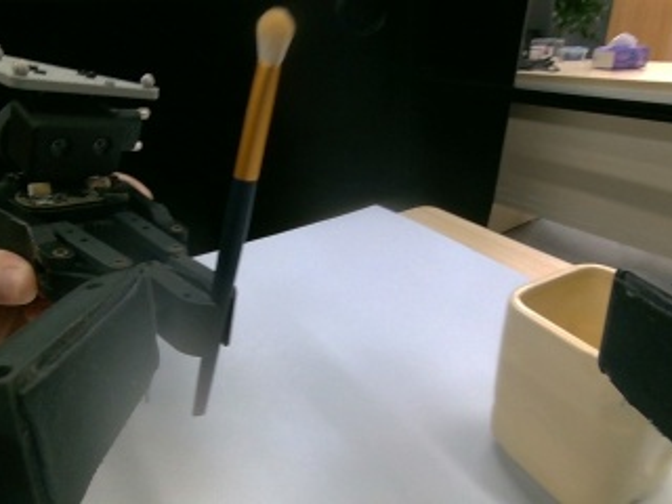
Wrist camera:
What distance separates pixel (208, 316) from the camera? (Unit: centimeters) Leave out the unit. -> 16.1
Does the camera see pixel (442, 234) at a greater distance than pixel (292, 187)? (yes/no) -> No
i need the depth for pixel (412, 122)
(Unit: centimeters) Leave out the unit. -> 113.7
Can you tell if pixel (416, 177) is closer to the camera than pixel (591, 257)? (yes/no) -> Yes
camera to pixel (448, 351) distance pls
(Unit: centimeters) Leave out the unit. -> 38.2
